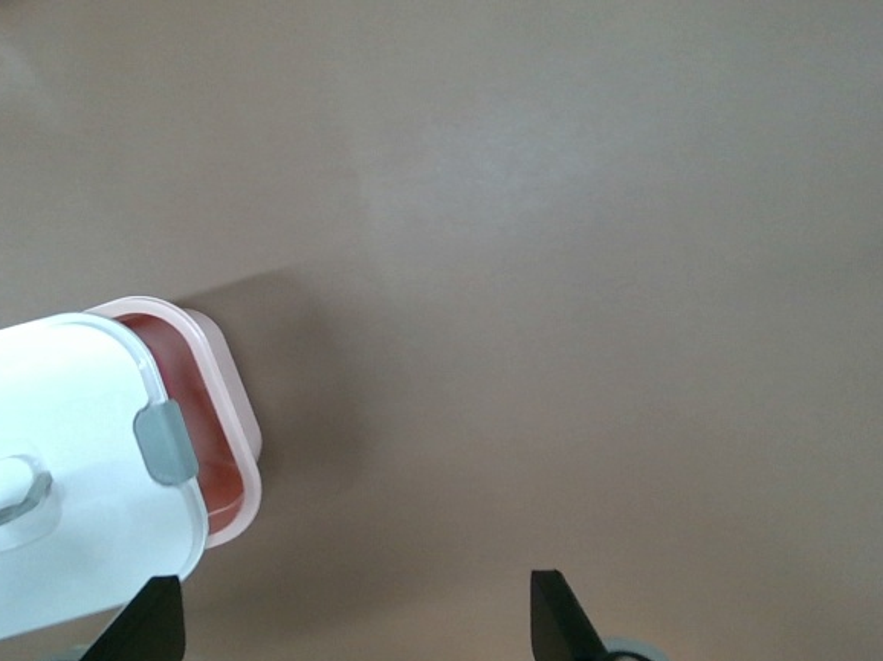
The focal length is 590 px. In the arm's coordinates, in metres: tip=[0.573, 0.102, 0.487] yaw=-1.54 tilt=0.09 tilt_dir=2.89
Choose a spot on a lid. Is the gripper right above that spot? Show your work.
Lid: pixel (16, 405)
Where the gripper would land: (394, 332)
Offset right in the image ~ -0.300 m
Offset up in the image ~ -0.028 m
Image right, in the arm's axes = (cos(yaw), sin(yaw)) = (cos(-1.54), sin(-1.54)) = (0.031, -1.000)
Image up, in the arm's axes = (-sin(yaw), cos(yaw)) = (1.000, 0.031)
Move = offset right * image right + offset up * image up = -0.300 * (0.031, -1.000) + (-0.028) * (1.000, 0.031) = (-0.037, 0.299) m
Goal = tip + move = (0.573, 0.102) + (-0.037, 0.299) = (0.536, 0.401) m
Distance to move = sqrt((-0.037)**2 + 0.299**2) = 0.301 m
Lined up (within 0.02 m)? 0.301 >= 0.02, so no
